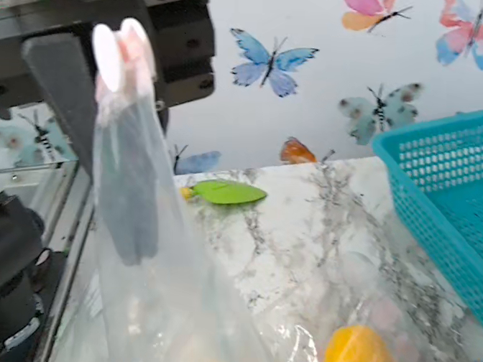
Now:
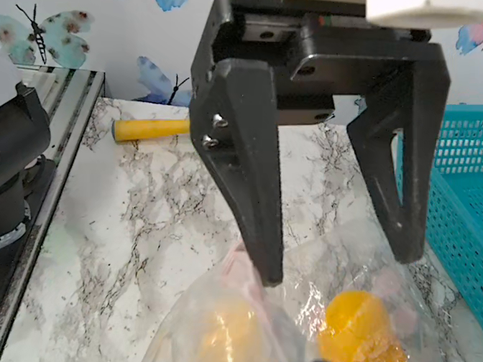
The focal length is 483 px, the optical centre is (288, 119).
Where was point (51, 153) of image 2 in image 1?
[60, 245]
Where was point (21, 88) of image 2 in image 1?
[1, 197]
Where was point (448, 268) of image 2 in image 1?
[452, 284]
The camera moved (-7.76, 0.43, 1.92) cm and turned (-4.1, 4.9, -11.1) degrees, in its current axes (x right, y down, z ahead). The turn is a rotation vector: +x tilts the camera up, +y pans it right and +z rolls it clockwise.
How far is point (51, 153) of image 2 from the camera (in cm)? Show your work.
In image 1: (60, 245)
Lens distortion: small, but non-square pixels can throw off triangulation
Depth ≈ 58.3 cm
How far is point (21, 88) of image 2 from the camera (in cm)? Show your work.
In image 1: (1, 197)
Lens distortion: small, but non-square pixels can throw off triangulation
Depth ≈ 41.5 cm
